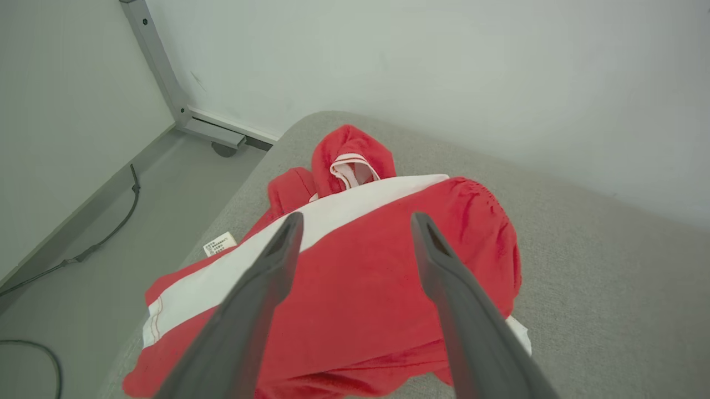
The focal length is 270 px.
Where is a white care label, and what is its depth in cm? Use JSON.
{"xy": [223, 243], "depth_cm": 23.4}
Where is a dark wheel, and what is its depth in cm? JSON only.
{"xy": [225, 151], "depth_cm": 75.5}
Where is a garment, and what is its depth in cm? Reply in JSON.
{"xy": [356, 339], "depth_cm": 17.6}
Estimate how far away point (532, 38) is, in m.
0.391
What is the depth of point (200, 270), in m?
0.220
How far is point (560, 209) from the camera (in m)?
0.338
